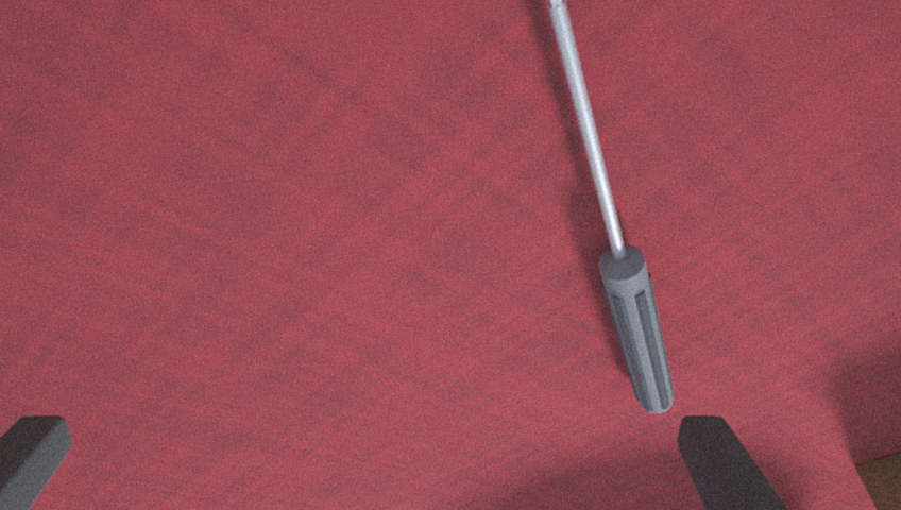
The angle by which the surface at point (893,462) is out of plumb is 0 degrees.
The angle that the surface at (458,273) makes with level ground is 0 degrees.
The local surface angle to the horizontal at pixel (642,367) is 8 degrees.
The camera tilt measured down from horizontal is 42 degrees.
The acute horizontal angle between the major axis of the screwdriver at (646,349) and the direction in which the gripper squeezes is 69 degrees.
